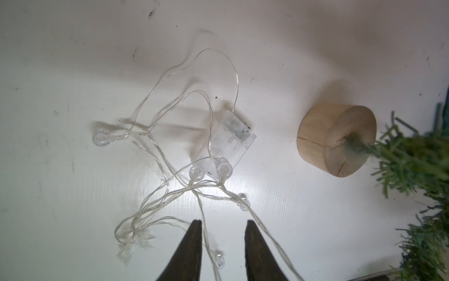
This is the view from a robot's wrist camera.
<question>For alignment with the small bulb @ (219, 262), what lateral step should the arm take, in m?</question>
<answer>left 0.008</answer>
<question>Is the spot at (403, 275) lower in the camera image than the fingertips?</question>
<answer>yes</answer>
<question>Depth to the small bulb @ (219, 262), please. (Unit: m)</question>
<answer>0.259</answer>
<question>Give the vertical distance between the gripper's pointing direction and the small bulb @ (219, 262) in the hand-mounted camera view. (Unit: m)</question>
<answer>down 0.199</answer>
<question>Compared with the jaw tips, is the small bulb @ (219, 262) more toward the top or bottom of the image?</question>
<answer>bottom</answer>
